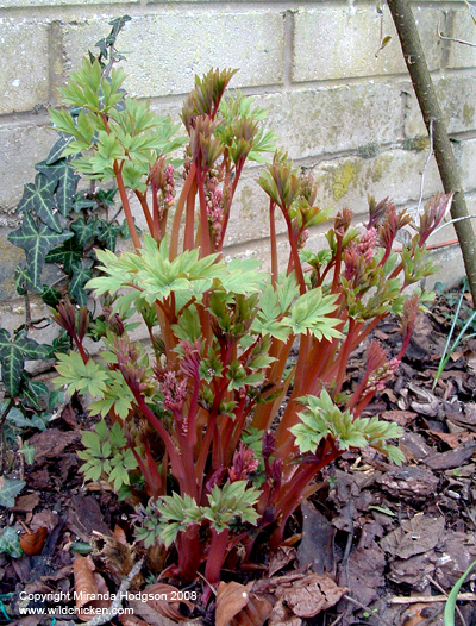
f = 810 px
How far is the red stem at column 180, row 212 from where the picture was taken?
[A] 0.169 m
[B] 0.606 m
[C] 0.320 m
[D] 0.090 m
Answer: B
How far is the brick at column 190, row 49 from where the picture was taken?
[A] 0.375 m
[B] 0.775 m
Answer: B
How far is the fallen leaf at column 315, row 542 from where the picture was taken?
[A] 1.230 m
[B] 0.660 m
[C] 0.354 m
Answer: B
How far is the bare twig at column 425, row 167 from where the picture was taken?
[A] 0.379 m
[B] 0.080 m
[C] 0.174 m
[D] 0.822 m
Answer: D
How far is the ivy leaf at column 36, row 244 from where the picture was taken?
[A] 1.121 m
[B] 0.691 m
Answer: B
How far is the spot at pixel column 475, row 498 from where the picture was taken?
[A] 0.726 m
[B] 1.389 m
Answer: A
